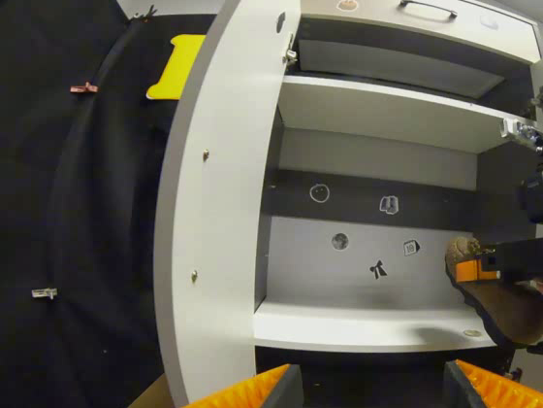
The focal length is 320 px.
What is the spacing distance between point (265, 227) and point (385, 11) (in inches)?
22.09

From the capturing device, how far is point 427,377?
0.543 metres

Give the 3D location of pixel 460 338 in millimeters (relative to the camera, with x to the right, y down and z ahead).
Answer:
(310, 268, 414)

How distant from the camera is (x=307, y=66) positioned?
74.2 centimetres

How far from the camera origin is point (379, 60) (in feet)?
2.066

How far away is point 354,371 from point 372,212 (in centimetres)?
44.3

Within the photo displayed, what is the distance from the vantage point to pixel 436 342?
41.6 cm

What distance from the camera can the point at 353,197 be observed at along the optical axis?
72.3 cm

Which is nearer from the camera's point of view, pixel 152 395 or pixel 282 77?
pixel 282 77

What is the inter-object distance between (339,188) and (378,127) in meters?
0.190

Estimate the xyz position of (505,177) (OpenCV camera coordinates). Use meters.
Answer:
(0.492, -0.076, 0.523)

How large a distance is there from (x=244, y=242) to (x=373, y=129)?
0.450m

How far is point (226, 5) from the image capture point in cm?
21.3

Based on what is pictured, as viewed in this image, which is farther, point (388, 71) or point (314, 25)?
point (388, 71)

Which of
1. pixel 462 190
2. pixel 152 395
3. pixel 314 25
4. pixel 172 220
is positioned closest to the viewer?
pixel 172 220

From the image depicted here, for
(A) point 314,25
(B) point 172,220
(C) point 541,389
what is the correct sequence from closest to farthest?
(B) point 172,220, (C) point 541,389, (A) point 314,25

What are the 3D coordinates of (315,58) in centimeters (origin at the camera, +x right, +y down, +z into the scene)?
(8.1, -40.4, 68.4)

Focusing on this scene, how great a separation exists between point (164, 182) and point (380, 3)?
575 mm

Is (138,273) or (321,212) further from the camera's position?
(138,273)

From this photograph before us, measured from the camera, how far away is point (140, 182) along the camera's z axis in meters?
0.959

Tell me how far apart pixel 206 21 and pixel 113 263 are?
1.043 m

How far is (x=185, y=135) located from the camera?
0.203m

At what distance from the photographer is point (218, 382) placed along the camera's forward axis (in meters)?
0.265
